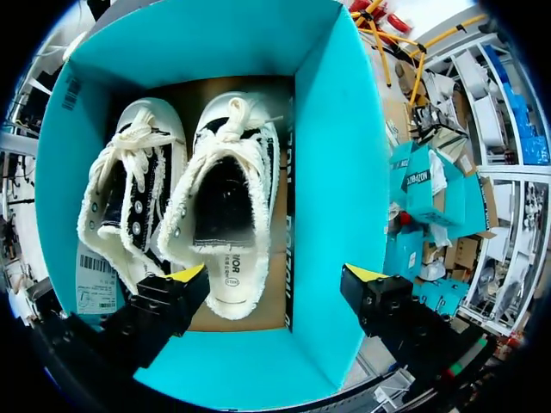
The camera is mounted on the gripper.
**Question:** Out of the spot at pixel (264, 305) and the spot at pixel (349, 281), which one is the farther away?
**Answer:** the spot at pixel (264, 305)

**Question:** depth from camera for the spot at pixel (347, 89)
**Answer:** 109 mm

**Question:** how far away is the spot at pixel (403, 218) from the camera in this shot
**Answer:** 998 mm

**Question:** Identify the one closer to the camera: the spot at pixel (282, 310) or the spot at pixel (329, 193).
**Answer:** the spot at pixel (329, 193)

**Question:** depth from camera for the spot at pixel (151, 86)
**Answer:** 171 mm

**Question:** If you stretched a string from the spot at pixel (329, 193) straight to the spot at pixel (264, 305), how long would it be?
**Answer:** 193 mm

